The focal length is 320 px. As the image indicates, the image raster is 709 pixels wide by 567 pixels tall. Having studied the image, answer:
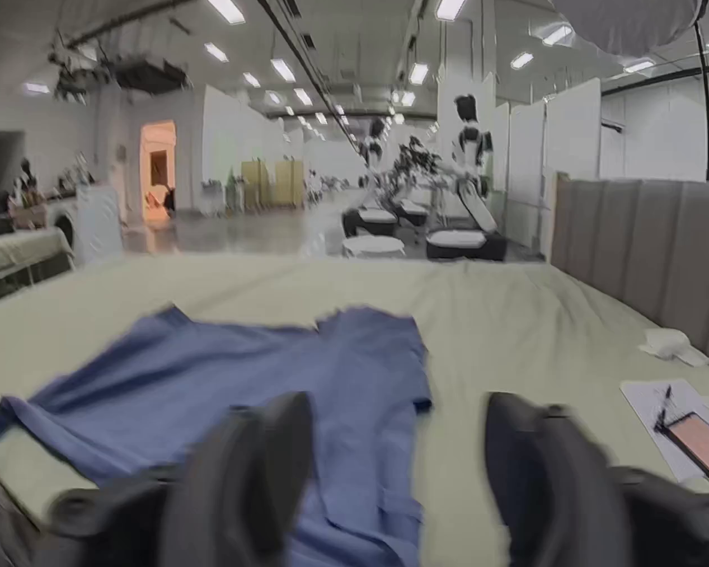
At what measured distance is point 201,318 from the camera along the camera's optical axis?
2.185 feet

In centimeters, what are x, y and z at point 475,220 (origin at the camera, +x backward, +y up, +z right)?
(-258.9, 55.0, 104.9)

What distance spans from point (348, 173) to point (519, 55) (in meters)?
5.575

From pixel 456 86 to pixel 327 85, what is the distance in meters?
4.255

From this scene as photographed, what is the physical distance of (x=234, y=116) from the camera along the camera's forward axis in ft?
23.649

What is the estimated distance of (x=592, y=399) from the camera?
1.168 ft

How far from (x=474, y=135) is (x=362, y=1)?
5.883 metres

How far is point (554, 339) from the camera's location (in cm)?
53.4

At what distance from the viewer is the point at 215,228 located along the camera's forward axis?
544.0 cm

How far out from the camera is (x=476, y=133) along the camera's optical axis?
2204 millimetres

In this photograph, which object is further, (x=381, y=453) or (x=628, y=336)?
(x=628, y=336)

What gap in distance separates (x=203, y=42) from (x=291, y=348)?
32.799 ft

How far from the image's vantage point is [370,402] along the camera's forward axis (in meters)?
0.399

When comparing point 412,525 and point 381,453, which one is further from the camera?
point 381,453

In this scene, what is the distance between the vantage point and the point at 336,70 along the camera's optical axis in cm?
761.8

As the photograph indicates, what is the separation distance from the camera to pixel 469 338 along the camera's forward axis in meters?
0.574

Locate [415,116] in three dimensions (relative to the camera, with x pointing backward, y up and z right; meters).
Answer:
(-7.514, 4.430, 1.520)

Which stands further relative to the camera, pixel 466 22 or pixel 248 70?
pixel 248 70

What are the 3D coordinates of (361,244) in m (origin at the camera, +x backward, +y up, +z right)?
(-1.563, 0.190, 0.034)

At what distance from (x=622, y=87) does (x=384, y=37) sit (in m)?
6.294

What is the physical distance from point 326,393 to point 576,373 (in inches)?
15.67

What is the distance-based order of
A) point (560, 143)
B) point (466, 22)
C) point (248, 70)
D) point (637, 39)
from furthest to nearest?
point (248, 70) > point (466, 22) > point (560, 143) > point (637, 39)

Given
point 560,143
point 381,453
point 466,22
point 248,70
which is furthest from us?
point 248,70
